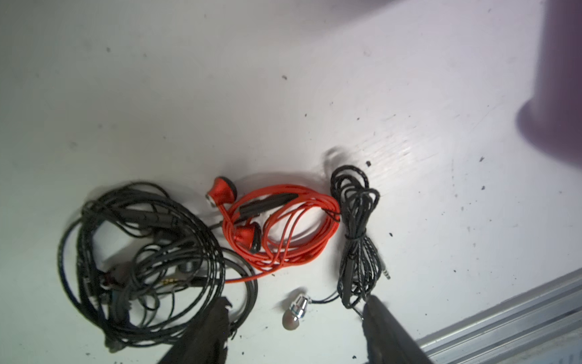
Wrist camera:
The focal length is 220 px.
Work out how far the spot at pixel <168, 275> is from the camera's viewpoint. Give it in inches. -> approx. 5.3 inches
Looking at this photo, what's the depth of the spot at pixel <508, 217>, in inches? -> approx. 6.1 inches
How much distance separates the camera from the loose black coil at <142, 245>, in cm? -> approx. 13.5 centimetres
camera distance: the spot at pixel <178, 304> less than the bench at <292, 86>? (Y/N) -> N
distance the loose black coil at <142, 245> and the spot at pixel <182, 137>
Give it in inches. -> approx. 2.6 inches
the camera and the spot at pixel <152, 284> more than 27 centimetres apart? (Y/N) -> N
